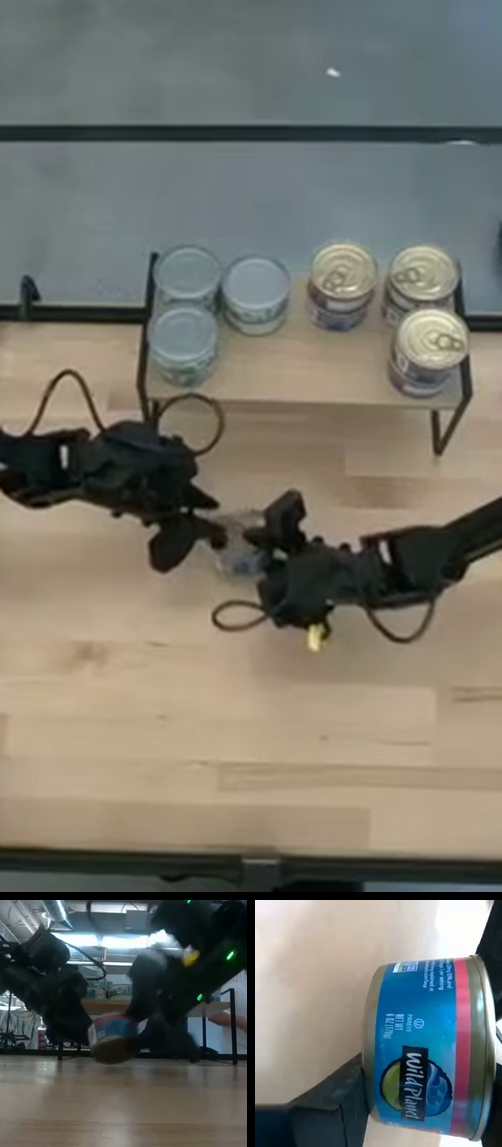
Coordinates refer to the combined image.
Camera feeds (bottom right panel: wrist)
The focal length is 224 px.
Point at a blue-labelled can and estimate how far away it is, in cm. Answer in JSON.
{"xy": [429, 1048], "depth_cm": 7.4}
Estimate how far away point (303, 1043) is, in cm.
11.5
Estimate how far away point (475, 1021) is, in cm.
7.2
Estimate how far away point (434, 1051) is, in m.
0.074
